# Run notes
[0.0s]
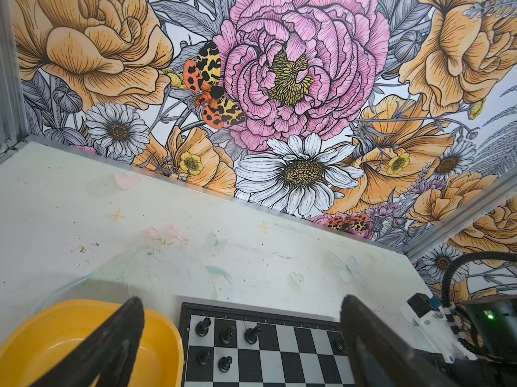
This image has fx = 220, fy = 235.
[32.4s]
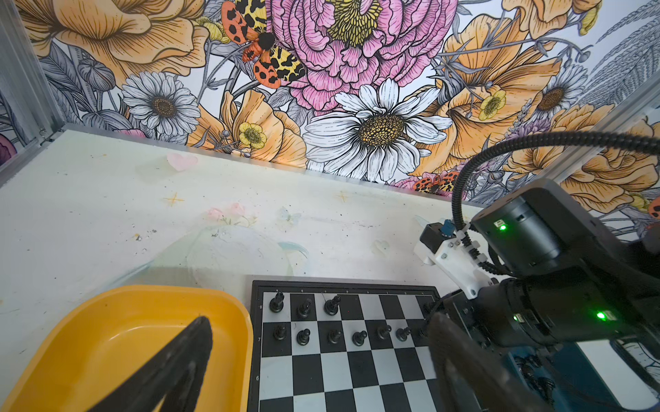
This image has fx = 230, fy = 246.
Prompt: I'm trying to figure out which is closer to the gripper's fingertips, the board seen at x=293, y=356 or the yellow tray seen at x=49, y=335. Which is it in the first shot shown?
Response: yellow tray

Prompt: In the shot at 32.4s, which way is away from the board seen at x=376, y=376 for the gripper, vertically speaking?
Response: up

